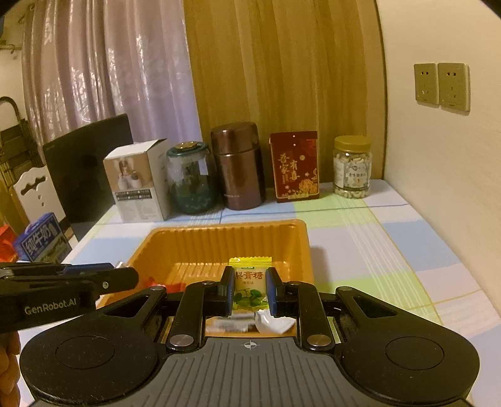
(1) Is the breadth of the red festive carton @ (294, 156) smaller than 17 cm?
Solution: Yes
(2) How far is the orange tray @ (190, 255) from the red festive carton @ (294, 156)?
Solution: 30.4 cm
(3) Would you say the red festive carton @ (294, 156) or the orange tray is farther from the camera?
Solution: The red festive carton
